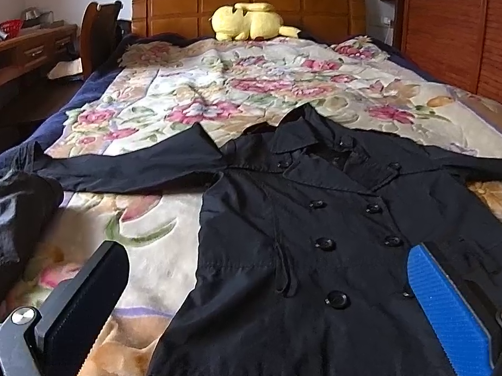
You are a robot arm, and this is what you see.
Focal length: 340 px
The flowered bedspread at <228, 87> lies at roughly 1.093 m from the camera.
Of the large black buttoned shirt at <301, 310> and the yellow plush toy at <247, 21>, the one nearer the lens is the large black buttoned shirt.
